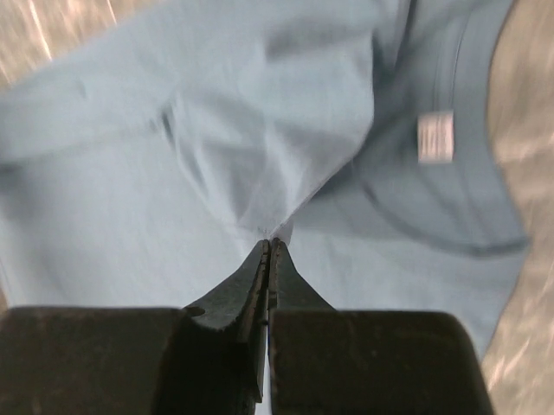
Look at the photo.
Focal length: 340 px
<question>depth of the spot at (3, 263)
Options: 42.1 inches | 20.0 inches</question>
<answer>20.0 inches</answer>
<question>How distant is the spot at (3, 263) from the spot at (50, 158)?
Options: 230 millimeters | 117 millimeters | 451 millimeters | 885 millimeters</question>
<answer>230 millimeters</answer>
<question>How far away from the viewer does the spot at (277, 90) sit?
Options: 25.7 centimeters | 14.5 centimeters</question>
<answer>25.7 centimeters</answer>
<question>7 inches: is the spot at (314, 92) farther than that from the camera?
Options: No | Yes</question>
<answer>Yes</answer>
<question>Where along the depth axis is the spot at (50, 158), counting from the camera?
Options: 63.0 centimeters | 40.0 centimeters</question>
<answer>40.0 centimeters</answer>
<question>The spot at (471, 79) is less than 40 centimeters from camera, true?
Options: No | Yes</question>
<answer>Yes</answer>
